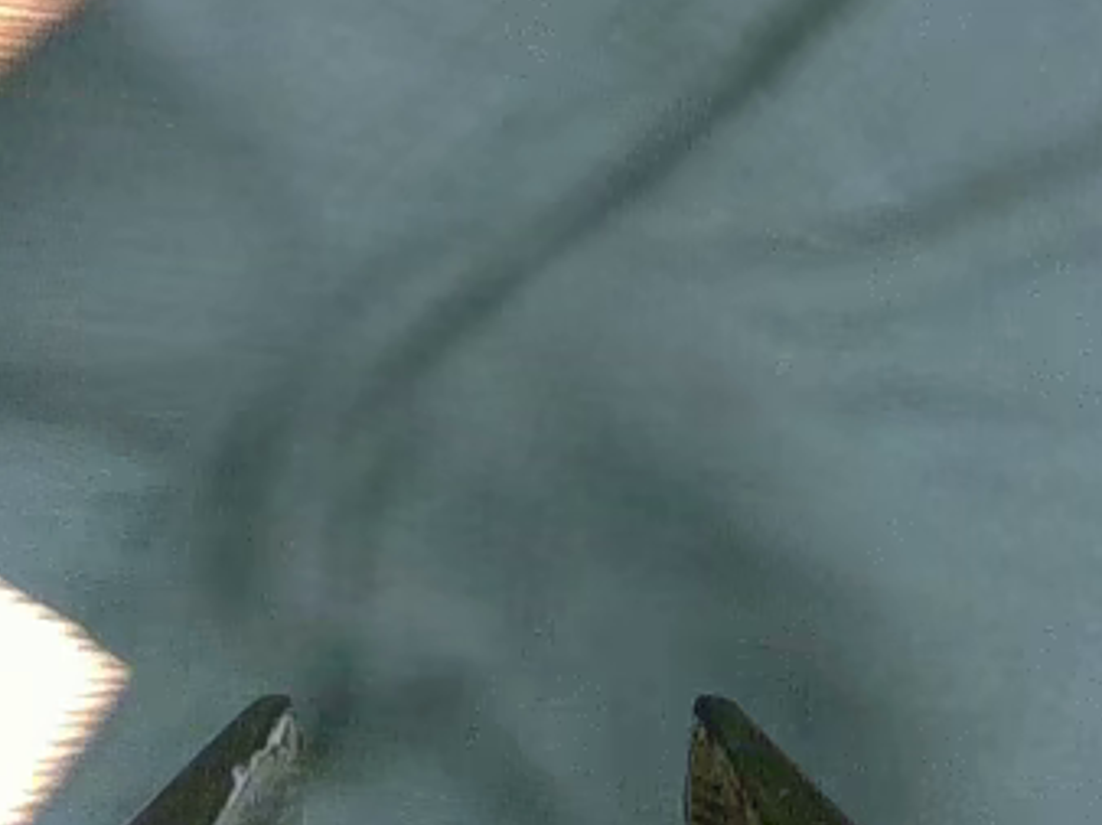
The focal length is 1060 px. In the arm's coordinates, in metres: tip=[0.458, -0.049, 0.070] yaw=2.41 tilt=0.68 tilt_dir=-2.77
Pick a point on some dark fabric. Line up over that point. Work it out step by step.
Dark fabric: pixel (679, 259)
Where the gripper would land: (327, 648)
Offset right in the picture ≈ 0.065 m
Offset up in the picture ≈ 0.069 m
Picture right, in the arm's axes = (cos(yaw), sin(yaw)) = (cos(2.41), sin(2.41)) = (-0.744, 0.668)
Picture up, in the arm's axes = (-sin(yaw), cos(yaw)) = (-0.668, -0.744)
Move = offset right × picture right + offset up × picture up = 0.065 × (-0.744, 0.668) + 0.069 × (-0.668, -0.744) = (-0.094, -0.008) m
Goal = tip + move = (0.458, -0.049) + (-0.094, -0.008) = (0.364, -0.057) m
Distance to move = √((-0.094)² + (-0.008)²) = 0.094 m
Lined up already (within 0.02 m)? 0.094 ≥ 0.02, so no
